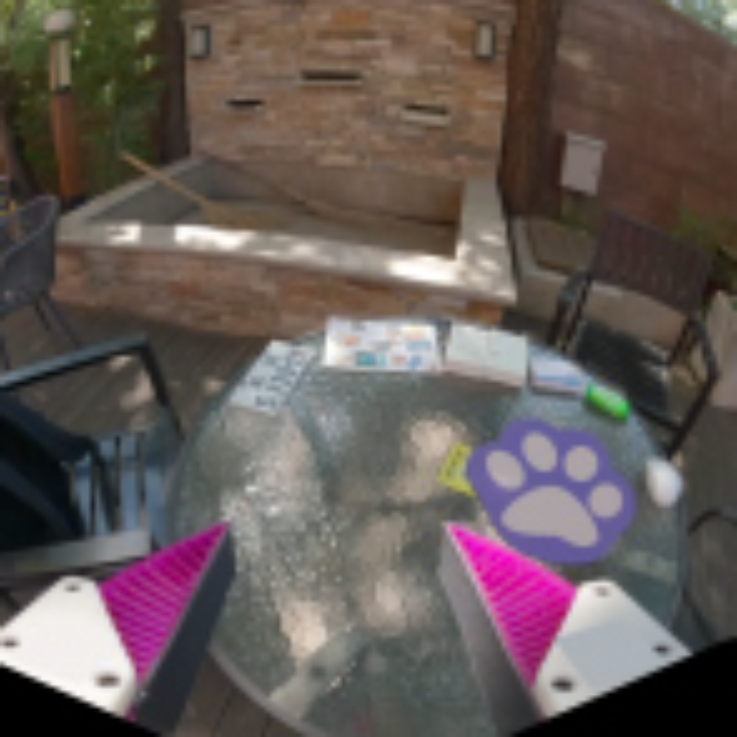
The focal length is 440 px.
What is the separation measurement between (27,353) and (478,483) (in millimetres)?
2397

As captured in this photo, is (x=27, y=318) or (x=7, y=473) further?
(x=27, y=318)

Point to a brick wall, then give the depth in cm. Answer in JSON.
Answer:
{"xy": [353, 62], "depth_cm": 263.3}

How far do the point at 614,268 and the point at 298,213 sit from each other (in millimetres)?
2486

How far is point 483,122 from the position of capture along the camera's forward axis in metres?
2.737

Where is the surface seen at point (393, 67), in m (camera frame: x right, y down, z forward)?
(0.222, -2.161, 2.614)

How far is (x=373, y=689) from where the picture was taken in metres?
0.359

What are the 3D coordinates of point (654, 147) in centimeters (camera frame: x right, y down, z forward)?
(237.2, -177.6, 263.2)

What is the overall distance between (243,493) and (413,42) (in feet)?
10.381

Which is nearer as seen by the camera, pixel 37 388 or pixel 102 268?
pixel 37 388

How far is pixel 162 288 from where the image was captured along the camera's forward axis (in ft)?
6.431

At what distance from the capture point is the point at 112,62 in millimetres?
2281

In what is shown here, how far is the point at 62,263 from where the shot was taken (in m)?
2.009

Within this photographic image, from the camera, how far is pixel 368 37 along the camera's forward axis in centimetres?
248.7

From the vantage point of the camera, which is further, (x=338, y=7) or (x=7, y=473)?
(x=338, y=7)

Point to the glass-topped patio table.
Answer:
(303,488)

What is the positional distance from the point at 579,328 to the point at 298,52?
2804 mm

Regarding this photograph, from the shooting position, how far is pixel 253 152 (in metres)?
3.242

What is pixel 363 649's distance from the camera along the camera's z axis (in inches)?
15.61
